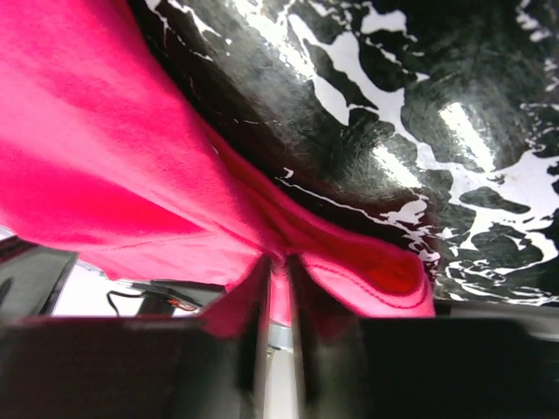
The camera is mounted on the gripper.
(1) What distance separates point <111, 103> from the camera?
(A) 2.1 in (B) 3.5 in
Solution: B
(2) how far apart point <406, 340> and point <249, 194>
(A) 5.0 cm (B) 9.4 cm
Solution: B
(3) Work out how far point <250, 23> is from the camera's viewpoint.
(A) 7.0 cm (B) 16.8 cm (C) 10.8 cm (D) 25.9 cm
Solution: A
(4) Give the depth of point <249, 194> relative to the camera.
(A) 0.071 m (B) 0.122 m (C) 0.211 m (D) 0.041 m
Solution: B
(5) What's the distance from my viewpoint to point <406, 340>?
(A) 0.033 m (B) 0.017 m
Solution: A
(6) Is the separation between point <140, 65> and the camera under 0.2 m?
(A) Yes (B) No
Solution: A
